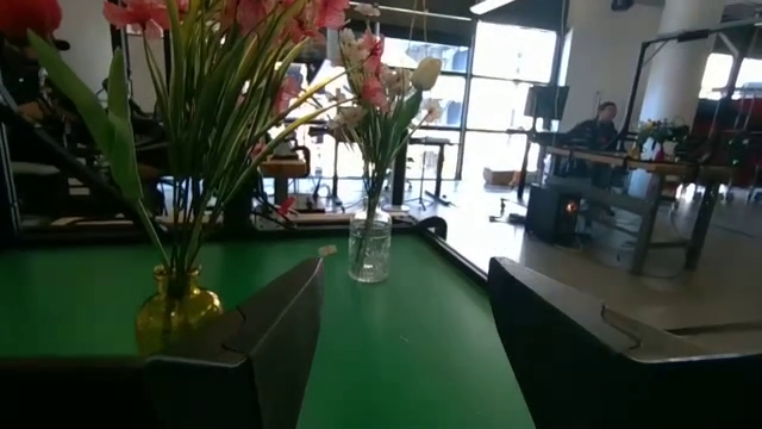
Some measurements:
> Please say whether the flower at pixel (424,78) lies to the right of the robot's hand.
1) Yes 2) No
1) Yes
> Robot self-check: advance 66cm in gripper direction; still short of the flower at pixel (424,78)?
1) Yes 2) No
2) No
> how much up/down does the arm need to go, in the tool frame, to face the flower at pixel (424,78) straight on
1) 4.0cm down 2) 4.0cm up
2) 4.0cm up
